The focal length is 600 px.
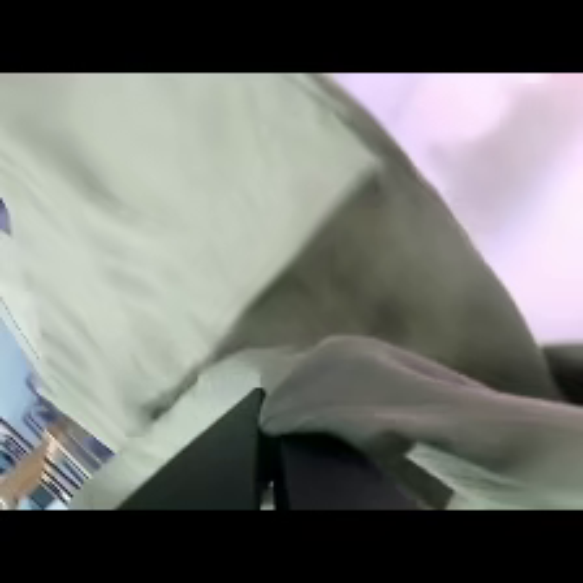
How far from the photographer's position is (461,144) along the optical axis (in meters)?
0.187

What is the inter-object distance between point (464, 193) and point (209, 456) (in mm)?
130

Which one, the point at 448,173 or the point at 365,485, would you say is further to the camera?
the point at 448,173

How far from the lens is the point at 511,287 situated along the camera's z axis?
20.7 cm

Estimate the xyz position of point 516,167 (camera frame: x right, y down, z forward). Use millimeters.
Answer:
(80, -47, 181)

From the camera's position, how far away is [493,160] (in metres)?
0.184

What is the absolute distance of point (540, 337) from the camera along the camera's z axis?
0.693 ft

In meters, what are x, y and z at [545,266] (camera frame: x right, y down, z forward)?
(0.095, -0.019, 0.195)

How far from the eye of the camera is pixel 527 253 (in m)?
0.196

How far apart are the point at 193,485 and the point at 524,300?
150mm

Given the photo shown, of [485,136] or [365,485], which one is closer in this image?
[365,485]

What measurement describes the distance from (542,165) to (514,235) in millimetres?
26

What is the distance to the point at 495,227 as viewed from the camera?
0.197 m

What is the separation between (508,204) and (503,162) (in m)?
0.014

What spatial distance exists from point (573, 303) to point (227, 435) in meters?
0.133

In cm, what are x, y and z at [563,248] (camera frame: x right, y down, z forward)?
(9.7, -2.4, 18.7)

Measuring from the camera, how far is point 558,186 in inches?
6.95

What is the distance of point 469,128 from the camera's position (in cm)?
18.3

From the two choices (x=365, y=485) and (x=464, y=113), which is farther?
(x=464, y=113)

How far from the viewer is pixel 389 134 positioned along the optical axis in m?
0.201

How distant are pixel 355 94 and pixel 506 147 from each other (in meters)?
0.052
